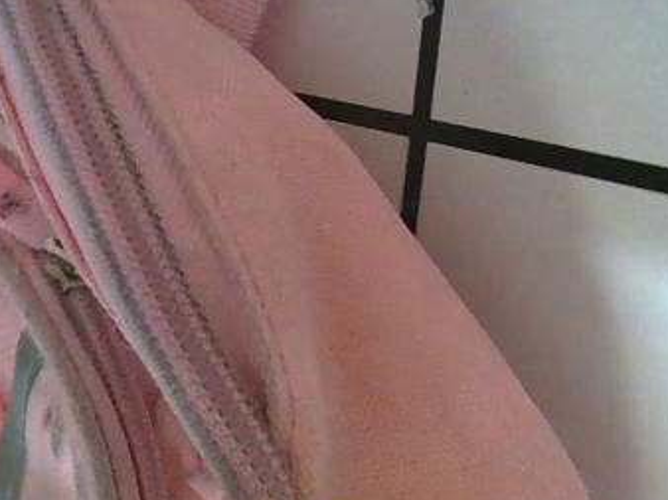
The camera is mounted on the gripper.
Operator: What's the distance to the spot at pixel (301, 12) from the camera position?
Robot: 150 mm.
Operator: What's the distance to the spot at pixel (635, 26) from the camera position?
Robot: 113 mm.
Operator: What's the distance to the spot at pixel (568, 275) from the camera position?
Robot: 128 mm.
